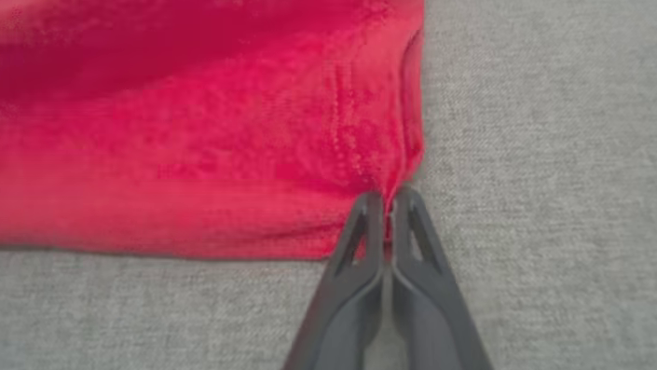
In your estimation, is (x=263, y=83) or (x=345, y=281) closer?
(x=345, y=281)

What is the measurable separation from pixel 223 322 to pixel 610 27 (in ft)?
0.431

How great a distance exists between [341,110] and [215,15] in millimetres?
46

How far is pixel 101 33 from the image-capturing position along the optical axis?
0.410 ft

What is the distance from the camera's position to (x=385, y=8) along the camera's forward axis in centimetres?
13.3

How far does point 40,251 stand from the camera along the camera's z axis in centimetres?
12.2

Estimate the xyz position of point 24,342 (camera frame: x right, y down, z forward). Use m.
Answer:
(-0.067, 0.034, 0.114)

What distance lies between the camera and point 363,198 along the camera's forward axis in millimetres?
98

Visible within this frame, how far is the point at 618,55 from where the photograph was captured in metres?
0.119

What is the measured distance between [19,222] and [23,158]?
0.018 m

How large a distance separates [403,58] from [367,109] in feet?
0.075

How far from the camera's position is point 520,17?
0.133m

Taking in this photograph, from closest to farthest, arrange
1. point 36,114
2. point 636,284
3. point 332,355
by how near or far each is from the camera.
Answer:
point 332,355 < point 636,284 < point 36,114

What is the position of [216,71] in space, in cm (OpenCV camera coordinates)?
(-3.2, -3.2, 13.4)

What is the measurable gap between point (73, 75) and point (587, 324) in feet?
0.458

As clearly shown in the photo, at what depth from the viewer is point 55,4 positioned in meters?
0.120

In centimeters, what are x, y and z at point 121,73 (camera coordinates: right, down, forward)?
(-5.7, -3.1, 13.2)

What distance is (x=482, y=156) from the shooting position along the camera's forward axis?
0.111 meters

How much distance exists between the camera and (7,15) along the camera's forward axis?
12.2cm

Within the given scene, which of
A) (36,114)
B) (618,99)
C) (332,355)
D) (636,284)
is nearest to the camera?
(332,355)

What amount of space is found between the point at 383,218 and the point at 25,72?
105mm

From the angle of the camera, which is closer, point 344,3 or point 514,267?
point 514,267

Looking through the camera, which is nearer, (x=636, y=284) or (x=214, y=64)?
(x=636, y=284)
